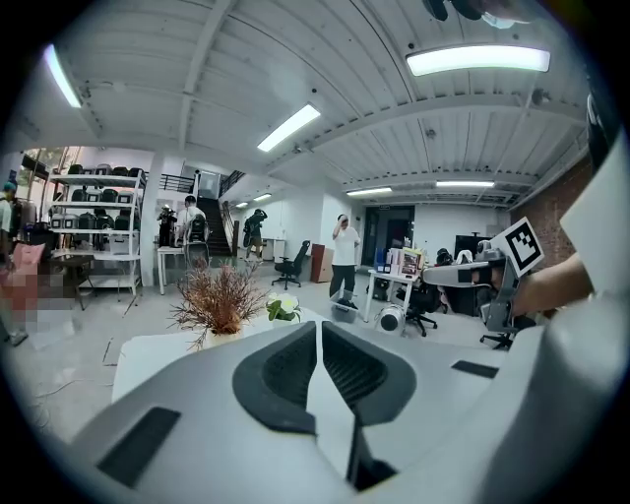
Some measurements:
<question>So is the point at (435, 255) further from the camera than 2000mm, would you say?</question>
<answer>yes</answer>
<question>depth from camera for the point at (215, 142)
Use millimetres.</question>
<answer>about 2168mm</answer>
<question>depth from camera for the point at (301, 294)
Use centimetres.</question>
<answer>about 279.4cm</answer>
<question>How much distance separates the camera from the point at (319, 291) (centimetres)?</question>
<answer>about 303.5cm</answer>
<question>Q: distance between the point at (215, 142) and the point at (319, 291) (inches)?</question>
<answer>about 145.4in</answer>
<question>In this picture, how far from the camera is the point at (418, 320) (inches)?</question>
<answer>about 67.0in</answer>
